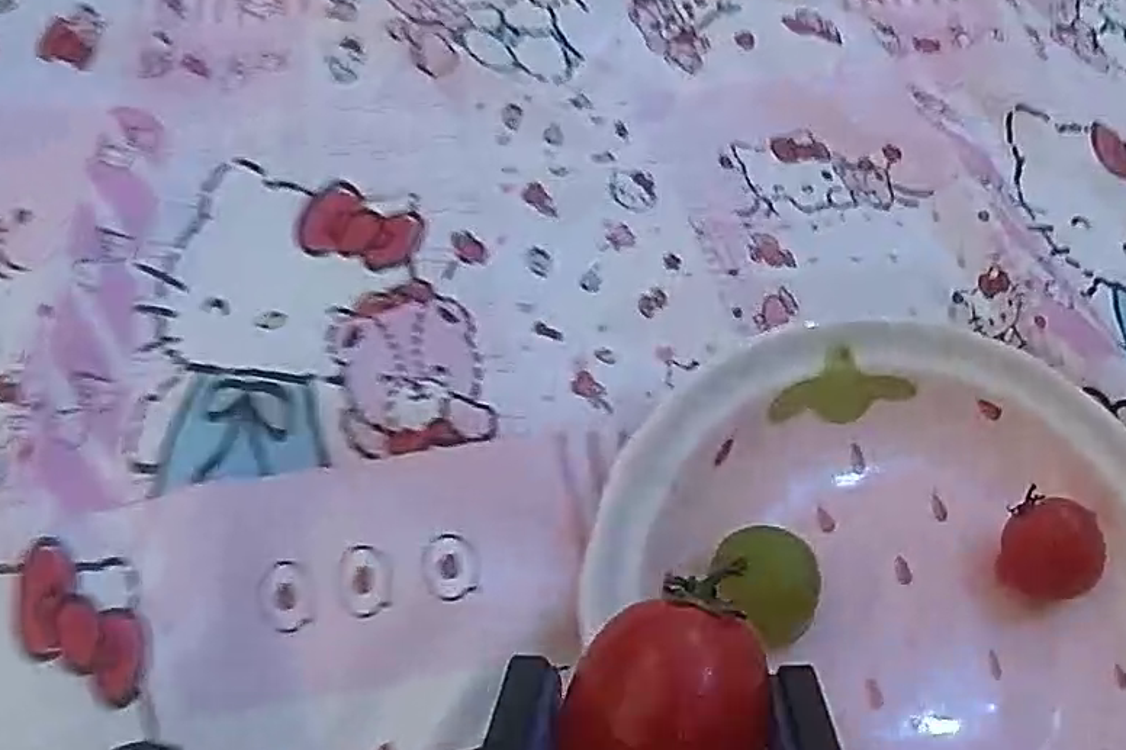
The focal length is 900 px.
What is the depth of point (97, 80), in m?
0.270
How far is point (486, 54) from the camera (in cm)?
33.1
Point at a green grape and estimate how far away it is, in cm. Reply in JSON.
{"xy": [768, 575], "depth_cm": 22.8}
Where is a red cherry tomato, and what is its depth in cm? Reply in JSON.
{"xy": [663, 713], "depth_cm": 10.4}
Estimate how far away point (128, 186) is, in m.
0.259
